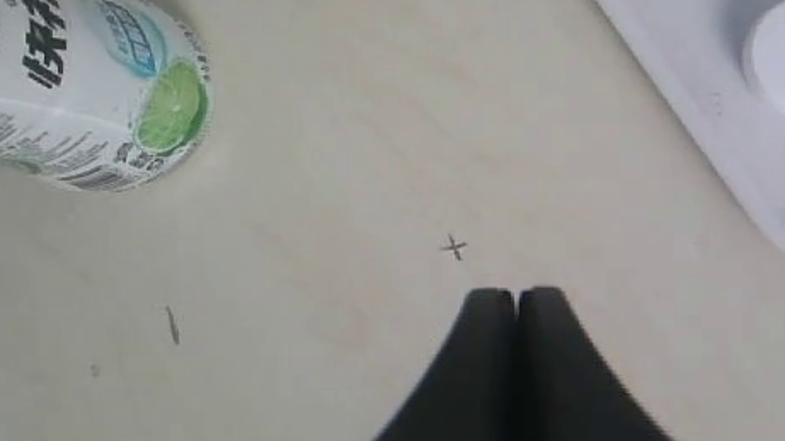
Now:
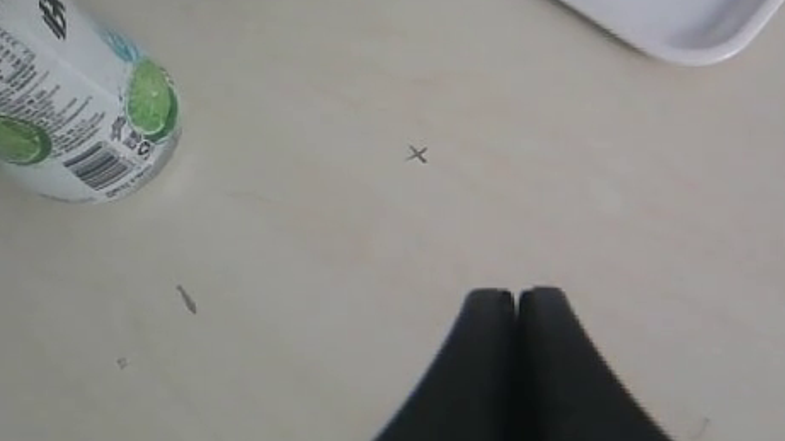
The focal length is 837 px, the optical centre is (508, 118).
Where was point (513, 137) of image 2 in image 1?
[567, 269]
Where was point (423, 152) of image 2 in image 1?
[460, 247]
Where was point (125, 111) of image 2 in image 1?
[134, 136]
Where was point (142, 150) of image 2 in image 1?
[152, 166]
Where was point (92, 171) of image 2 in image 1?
[92, 183]
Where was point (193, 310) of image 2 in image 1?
[175, 339]
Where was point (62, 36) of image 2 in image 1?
[54, 83]
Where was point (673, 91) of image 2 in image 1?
[774, 283]
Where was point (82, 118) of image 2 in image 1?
[78, 150]
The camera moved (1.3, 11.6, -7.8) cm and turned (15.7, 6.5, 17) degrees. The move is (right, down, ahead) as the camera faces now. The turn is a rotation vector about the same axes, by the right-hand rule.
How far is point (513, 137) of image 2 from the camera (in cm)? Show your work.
Same point in image 1: (567, 269)
Lens distortion: small
Corrected for the turn = (567, 269) rotated by (-15.7, -6.5, -17) degrees = (555, 508)
Disparity in y = 508 − 137 = 371 px
Pixels from centre = 508 − 118 = 390 px
Depth = (focal length × move down − pixels from centre × move ahead) / disparity = (837 × 11.6 − 390 × (-7.8)) / 371 = (9709.2 − (-3042)) / 371 = 12751.2 / 371 = 34.4 cm
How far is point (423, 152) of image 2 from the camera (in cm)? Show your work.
Same point in image 1: (460, 247)
Lens distortion: small
Corrected for the turn = (460, 247) rotated by (-15.7, -6.5, -17) degrees = (436, 523)
Disparity in y = 523 − 152 = 371 px
Pixels from centre = 523 − 118 = 405 px
Depth = (focal length × move down − pixels from centre × move ahead) / disparity = (837 × 11.6 − 405 × (-7.8)) / 371 = (9709.2 − (-3159)) / 371 = 12868.2 / 371 = 34.7 cm
